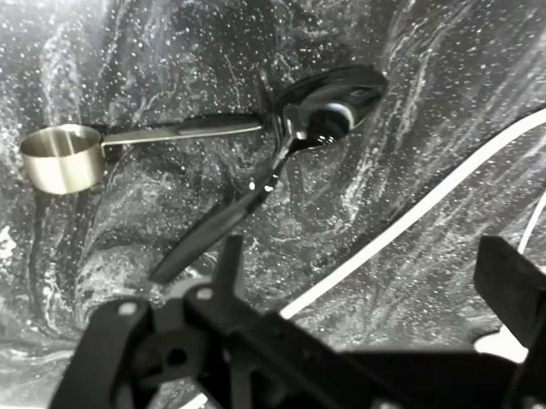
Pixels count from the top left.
Query: I want to know how far pixel (x=249, y=165) is from the camera.
Options: 23.7 inches | 11.7 inches
Result: 11.7 inches
Query: Please report the distance between the lens and pixel (x=322, y=84).
Options: 10.2 inches | 6.7 inches
Result: 10.2 inches
Query: How far does pixel (x=132, y=61) lie from the point of view of this shot?
Options: 9.7 inches | 5.3 inches
Result: 9.7 inches
Query: From the viewpoint of this shot, is pixel (x=322, y=75) under 6.2 inches away?
Options: Yes | No
Result: No
Query: Let me know how far beyond pixel (x=226, y=106) pixel (x=253, y=217) sits along the viewing direction.
Options: 2.0 inches | 3.7 inches | 1.1 inches | 6.8 inches
Result: 2.0 inches
